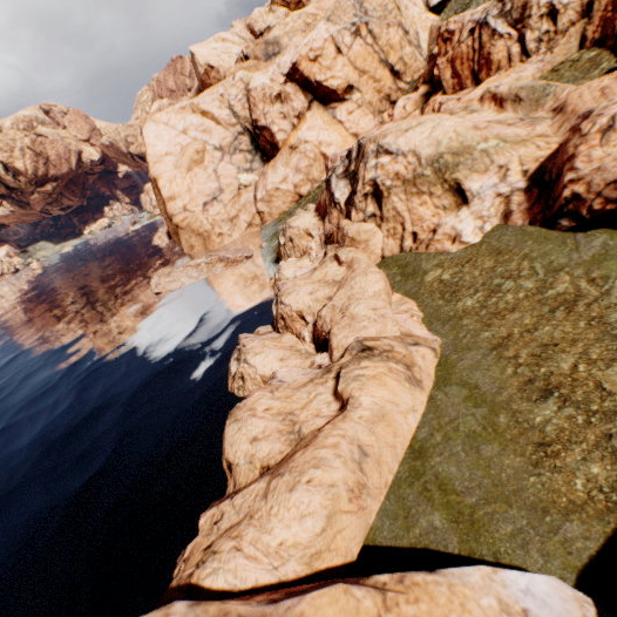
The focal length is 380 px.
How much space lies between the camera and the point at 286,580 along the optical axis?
8.19m

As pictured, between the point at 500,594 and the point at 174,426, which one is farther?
the point at 174,426

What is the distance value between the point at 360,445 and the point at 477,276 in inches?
487

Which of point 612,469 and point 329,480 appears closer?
point 329,480

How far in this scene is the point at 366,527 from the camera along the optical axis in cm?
1013

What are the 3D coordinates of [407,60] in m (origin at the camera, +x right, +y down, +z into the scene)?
(14.38, -36.34, 58.54)

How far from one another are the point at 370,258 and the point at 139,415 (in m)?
19.1

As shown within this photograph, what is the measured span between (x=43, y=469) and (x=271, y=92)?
5541cm

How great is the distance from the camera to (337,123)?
57.2m

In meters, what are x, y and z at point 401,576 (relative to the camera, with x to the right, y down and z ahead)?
(2.02, 5.86, 7.98)

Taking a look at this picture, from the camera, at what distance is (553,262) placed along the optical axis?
17.5 m

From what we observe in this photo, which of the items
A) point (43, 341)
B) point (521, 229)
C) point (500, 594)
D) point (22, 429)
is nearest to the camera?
point (500, 594)

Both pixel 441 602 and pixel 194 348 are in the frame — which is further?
pixel 194 348

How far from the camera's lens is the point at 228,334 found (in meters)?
30.1

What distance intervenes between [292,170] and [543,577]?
52.7 metres

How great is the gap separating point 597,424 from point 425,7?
7820 centimetres

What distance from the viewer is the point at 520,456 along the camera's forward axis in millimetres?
11743

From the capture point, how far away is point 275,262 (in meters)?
40.2

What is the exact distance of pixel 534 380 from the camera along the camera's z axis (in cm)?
1359

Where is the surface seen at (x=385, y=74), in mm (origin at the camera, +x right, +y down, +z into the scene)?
(11030, -34046, 57837)

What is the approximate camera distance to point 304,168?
53068 millimetres

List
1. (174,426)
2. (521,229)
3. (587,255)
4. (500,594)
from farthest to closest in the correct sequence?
(174,426)
(521,229)
(587,255)
(500,594)

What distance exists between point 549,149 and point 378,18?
160ft
